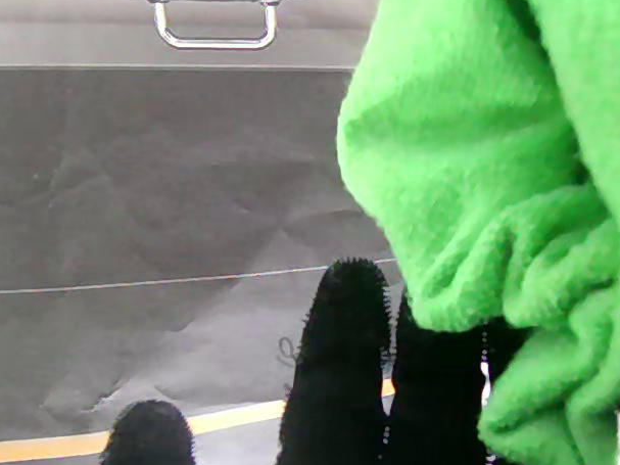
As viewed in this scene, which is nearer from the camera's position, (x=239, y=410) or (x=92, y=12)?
(x=92, y=12)

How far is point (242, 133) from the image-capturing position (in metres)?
0.493

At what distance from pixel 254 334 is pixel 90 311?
0.137m

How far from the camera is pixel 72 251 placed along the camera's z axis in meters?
0.508

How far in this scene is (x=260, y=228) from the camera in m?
0.514

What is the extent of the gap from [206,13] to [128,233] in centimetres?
18.7

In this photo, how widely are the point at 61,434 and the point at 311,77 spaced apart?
0.387 meters

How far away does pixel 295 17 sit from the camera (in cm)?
47.5

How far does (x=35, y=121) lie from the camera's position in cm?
48.3

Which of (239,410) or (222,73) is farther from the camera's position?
(239,410)

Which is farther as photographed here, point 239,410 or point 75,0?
point 239,410

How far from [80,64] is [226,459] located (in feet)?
1.231

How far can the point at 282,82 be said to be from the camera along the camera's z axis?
486mm

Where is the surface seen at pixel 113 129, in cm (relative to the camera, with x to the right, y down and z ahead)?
(-14.8, -7.8, 48.7)

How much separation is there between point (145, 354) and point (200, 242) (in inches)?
4.52

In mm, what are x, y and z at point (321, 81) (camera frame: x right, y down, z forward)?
(13, -125, 487)

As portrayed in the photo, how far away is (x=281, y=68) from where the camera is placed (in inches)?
19.03

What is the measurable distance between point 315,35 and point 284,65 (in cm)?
3.5

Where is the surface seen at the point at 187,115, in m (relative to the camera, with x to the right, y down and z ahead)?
(-0.093, -0.091, 0.488)

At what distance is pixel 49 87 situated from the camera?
479 millimetres

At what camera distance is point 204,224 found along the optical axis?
20.03 inches
